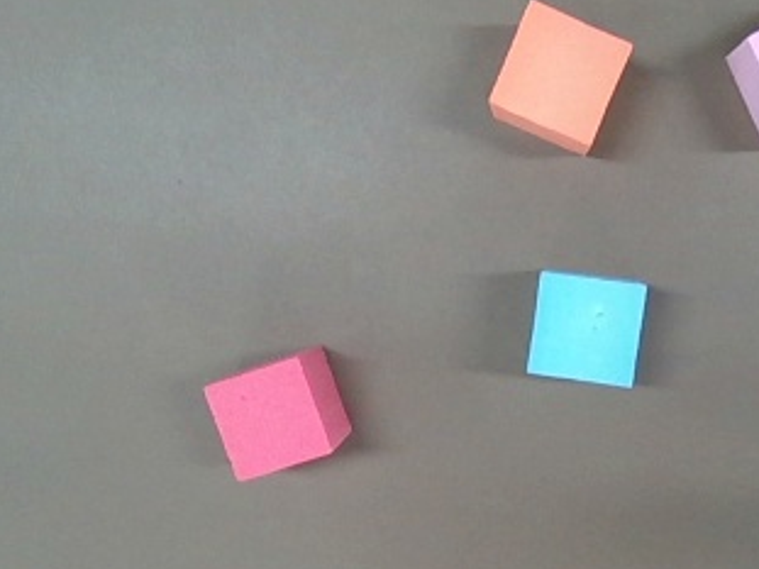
Is the orange block more than 10 cm in width? (Y/N)
N
From the camera, how far is the orange block?
52.1 cm
